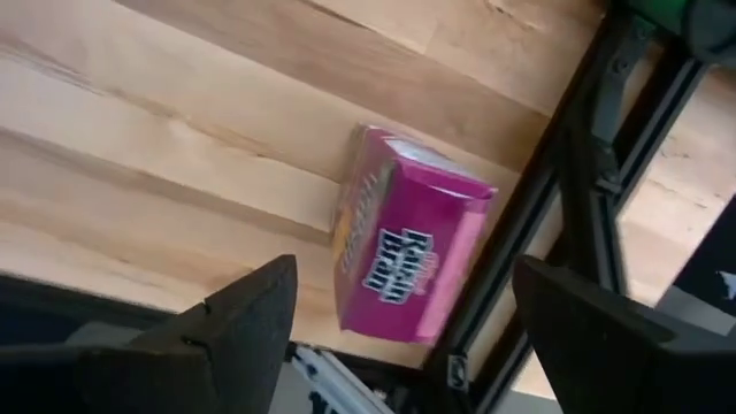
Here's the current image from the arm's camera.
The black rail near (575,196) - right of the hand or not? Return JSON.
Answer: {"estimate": true}
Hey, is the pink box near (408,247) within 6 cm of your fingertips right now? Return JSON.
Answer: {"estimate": true}
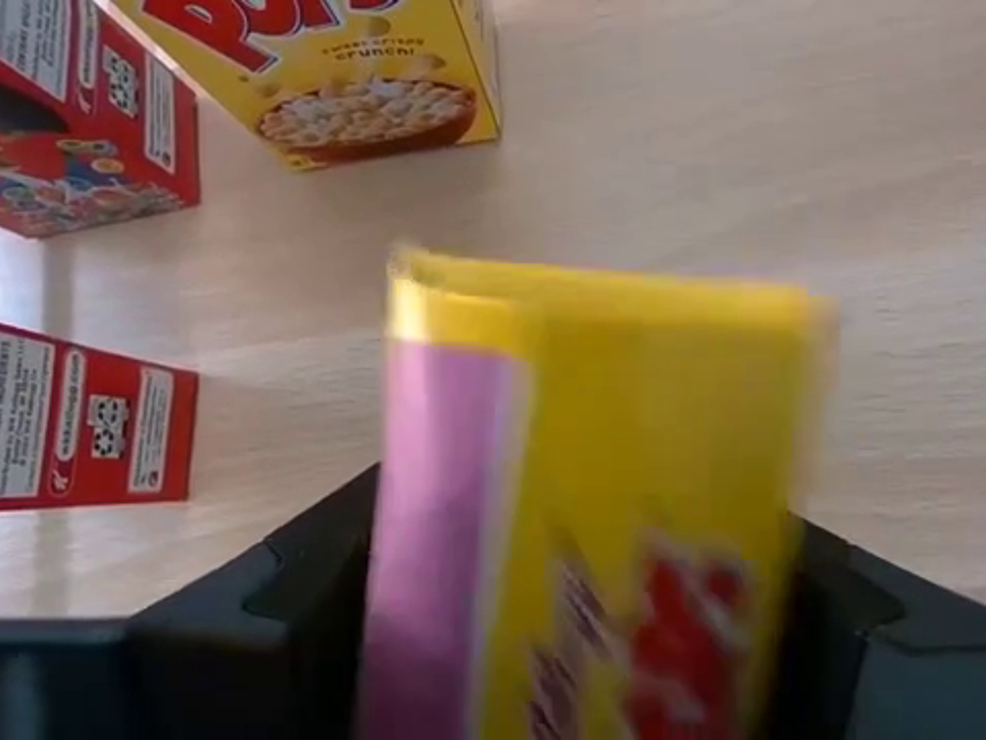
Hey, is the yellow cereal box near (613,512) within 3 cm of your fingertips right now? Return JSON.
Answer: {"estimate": false}
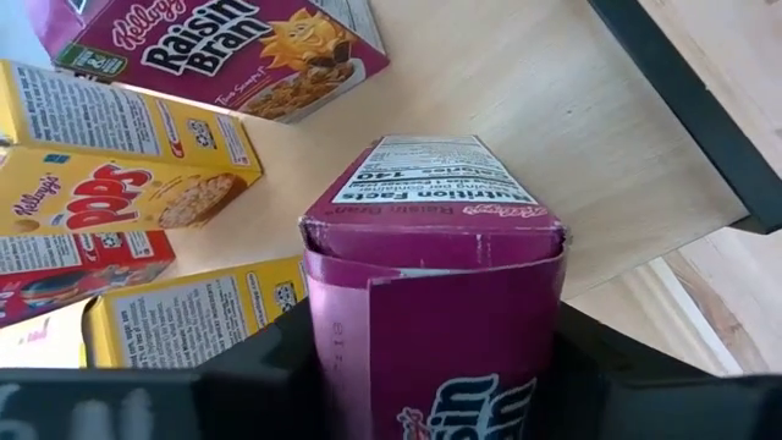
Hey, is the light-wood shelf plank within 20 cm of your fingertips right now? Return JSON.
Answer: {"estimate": true}
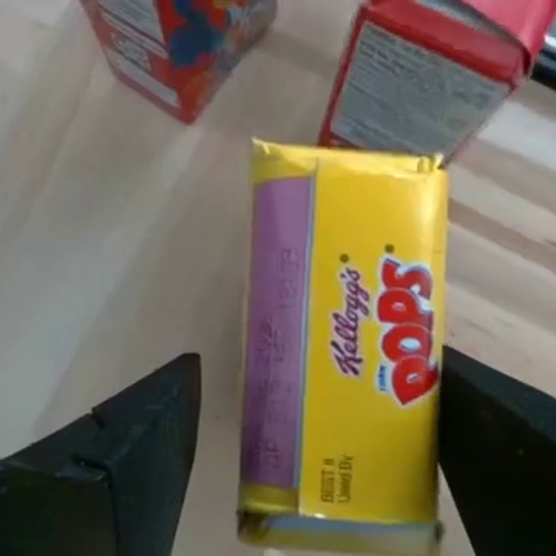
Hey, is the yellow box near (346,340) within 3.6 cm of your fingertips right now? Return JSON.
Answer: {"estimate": true}
